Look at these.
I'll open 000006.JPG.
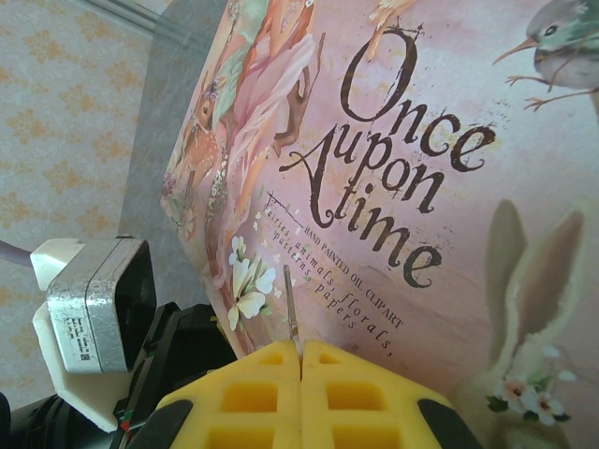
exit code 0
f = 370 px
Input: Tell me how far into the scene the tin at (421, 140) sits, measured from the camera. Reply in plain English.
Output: The camera is 9.0 cm from the tin at (421, 140).
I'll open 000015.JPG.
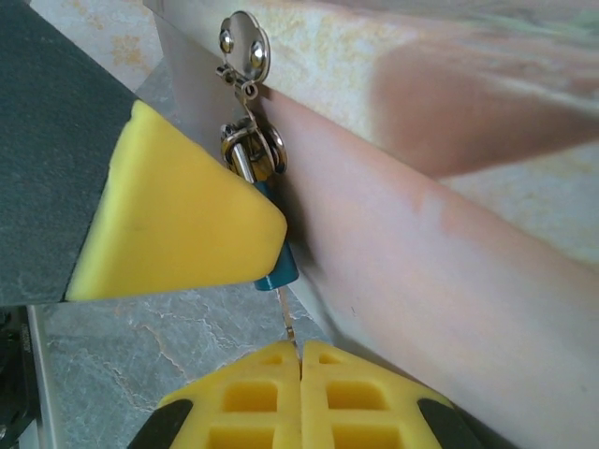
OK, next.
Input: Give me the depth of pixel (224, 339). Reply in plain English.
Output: I'd say 25.3 cm.
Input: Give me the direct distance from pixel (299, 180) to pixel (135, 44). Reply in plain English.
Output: Roughly 66.2 cm.
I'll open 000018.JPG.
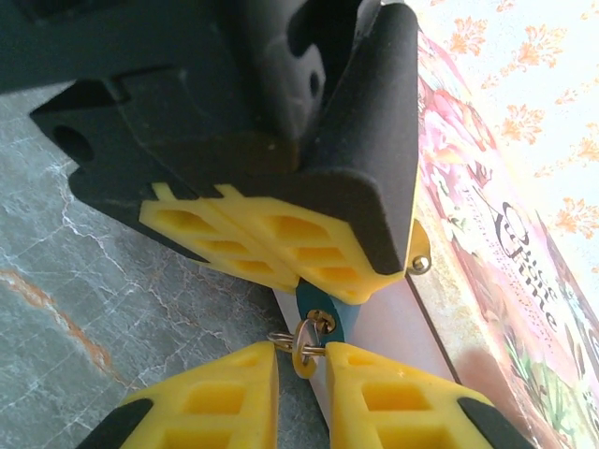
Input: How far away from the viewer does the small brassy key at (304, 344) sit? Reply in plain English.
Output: Maybe 9.4 cm.
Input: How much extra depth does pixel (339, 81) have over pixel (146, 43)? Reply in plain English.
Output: Pixel (339, 81) sits 2.3 cm further back.
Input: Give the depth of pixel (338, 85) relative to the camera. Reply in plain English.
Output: About 5.3 cm from the camera.
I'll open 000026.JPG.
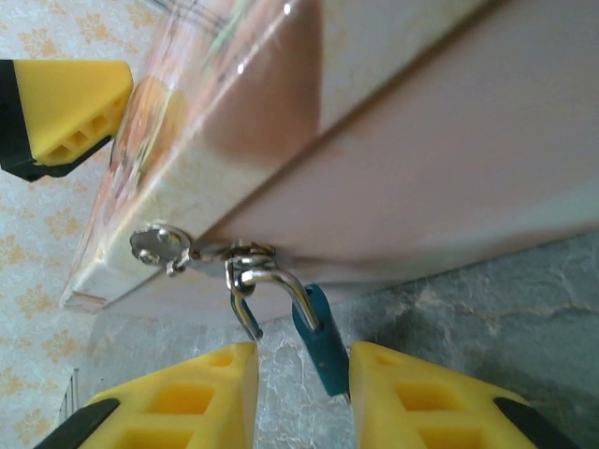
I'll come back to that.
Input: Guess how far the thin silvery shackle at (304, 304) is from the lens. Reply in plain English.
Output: It's about 9.4 cm away.
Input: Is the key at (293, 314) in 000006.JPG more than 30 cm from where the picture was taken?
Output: no
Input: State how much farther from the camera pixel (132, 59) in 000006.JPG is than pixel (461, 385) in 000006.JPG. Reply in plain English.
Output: Pixel (132, 59) in 000006.JPG is 63.7 cm farther back.
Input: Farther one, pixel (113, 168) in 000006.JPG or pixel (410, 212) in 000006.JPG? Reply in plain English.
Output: Pixel (113, 168) in 000006.JPG, I'd say.
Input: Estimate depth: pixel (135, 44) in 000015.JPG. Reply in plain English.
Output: Close to 60.8 cm.
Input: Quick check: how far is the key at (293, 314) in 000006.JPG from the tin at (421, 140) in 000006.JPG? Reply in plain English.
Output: ~6.5 cm
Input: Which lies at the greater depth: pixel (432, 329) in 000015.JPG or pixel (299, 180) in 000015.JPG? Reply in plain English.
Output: I think pixel (299, 180) in 000015.JPG.
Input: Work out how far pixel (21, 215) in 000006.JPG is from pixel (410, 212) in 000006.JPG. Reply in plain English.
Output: ~72.1 cm
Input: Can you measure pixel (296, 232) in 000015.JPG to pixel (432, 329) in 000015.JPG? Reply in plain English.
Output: Approximately 4.4 cm.
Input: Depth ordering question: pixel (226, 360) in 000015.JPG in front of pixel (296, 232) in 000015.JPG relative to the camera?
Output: no
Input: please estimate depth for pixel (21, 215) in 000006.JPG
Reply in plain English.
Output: The depth is 60.8 cm.
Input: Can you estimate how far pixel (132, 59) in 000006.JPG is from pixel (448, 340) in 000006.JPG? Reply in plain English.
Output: Best guess: 80.7 cm.
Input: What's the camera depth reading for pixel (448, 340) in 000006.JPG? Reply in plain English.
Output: Estimated at 7.7 cm.
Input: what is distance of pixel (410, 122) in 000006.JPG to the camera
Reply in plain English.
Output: About 9.3 cm.
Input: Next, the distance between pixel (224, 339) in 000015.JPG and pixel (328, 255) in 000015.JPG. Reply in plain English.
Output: Around 19.5 cm.
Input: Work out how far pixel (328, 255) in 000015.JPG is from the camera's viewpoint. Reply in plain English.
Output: Close to 8.3 cm.
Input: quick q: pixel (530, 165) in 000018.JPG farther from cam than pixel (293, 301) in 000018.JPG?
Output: yes
